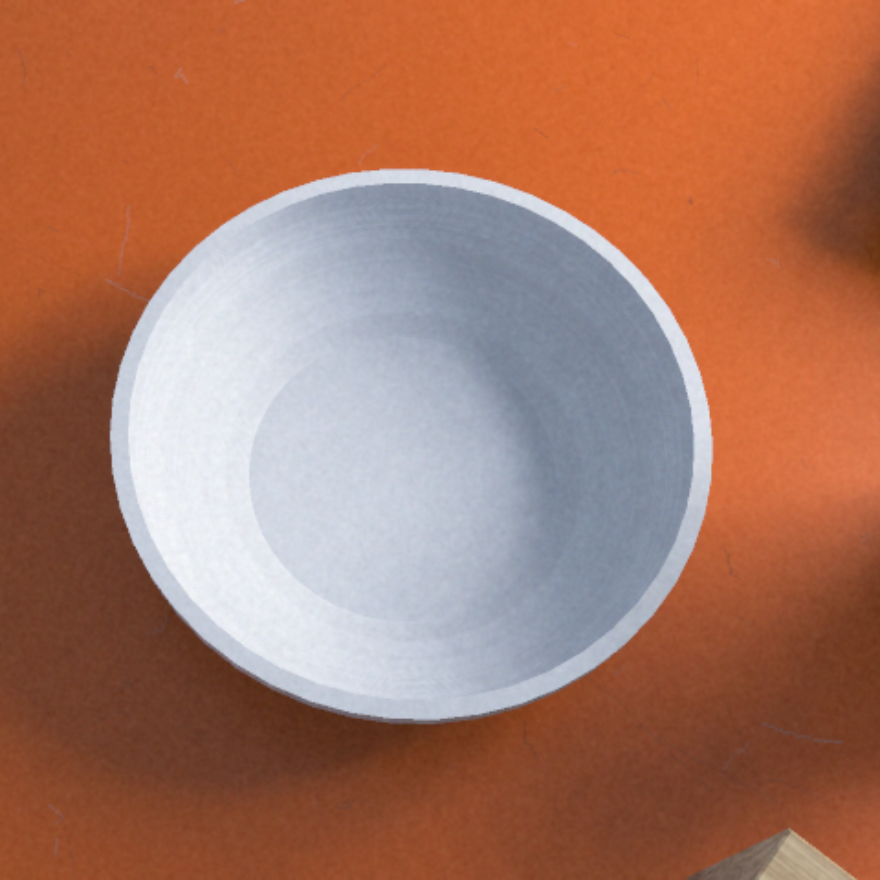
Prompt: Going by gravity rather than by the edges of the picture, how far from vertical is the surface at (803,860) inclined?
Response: 90°.

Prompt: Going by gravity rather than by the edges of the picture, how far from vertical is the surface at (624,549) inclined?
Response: 47°.

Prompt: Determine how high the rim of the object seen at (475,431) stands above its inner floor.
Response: 2.9 cm.

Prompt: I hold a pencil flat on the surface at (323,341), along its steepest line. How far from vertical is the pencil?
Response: 64°.

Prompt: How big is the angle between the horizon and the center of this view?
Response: 66°.

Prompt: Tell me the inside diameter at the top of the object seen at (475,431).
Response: 12.1 cm.

